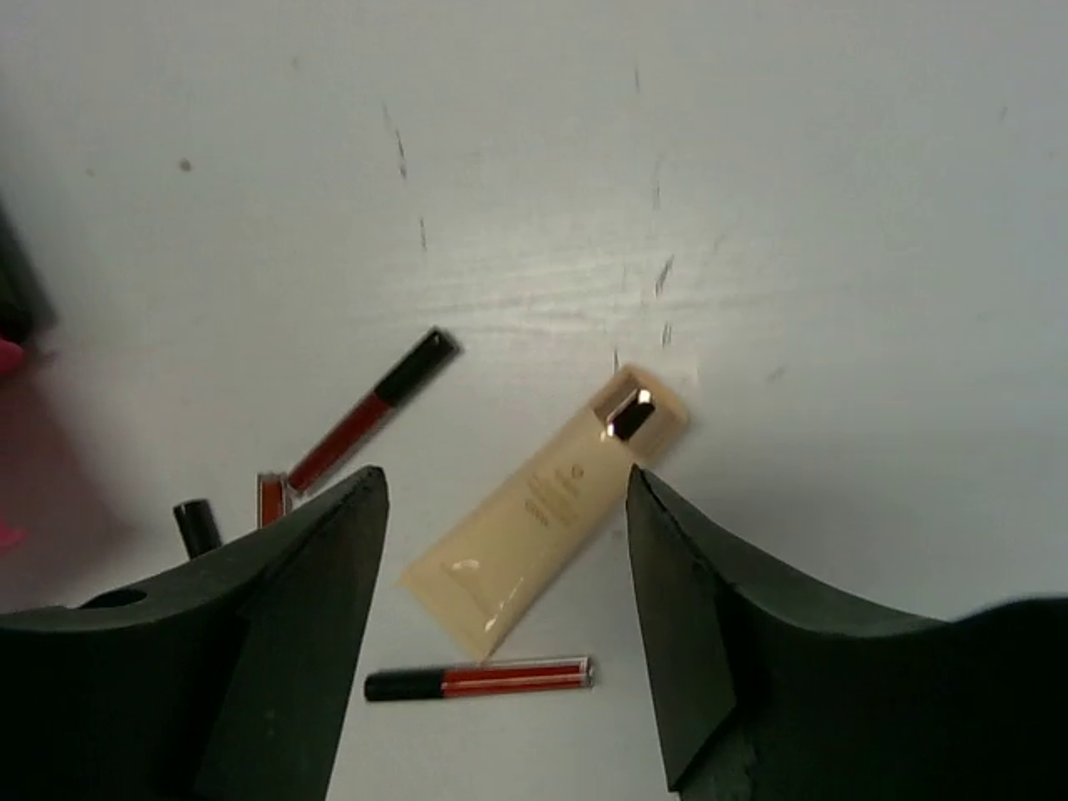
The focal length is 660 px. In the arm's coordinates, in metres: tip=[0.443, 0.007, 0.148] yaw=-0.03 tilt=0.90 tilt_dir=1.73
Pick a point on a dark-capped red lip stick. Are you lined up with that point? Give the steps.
Dark-capped red lip stick: at (436, 349)
Where the gripper would land if it went straight down: (579, 452)
Error right in the image ≈ -0.064 m
Error up in the image ≈ 0.041 m
Image right, in the arm's axes = (cos(yaw), sin(yaw)) = (cos(-0.03), sin(-0.03)) = (1.000, -0.030)
Image up, in the arm's axes = (-sin(yaw), cos(yaw)) = (0.030, 1.000)
Move = error right × image right + error up × image up = -0.064 × (1.000, -0.030) + 0.041 × (0.030, 1.000) = (-0.063, 0.043) m
Goal = tip + move = (0.443, 0.007) + (-0.063, 0.043) = (0.380, 0.050) m
Distance to move = √((-0.063)² + 0.043²) = 0.076 m
Lined up (within 0.02 m)? 0.076 ≥ 0.02, so no
